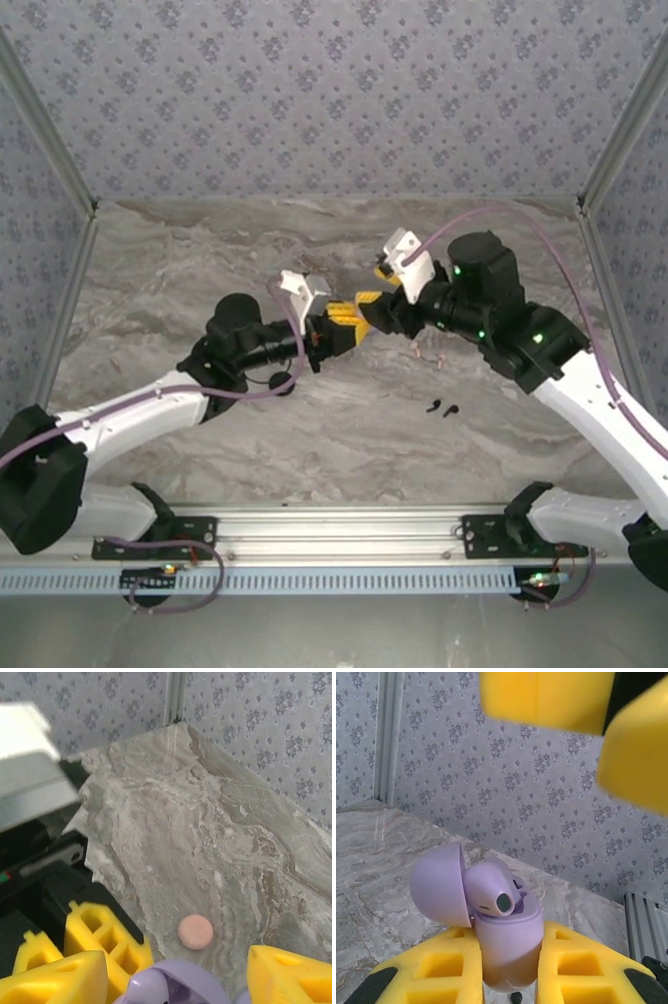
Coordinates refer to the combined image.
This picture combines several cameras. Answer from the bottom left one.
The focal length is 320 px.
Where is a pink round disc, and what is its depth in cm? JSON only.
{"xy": [195, 931], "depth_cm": 44.0}
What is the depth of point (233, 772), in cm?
72.2
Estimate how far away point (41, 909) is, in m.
0.15
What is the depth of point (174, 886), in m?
0.51
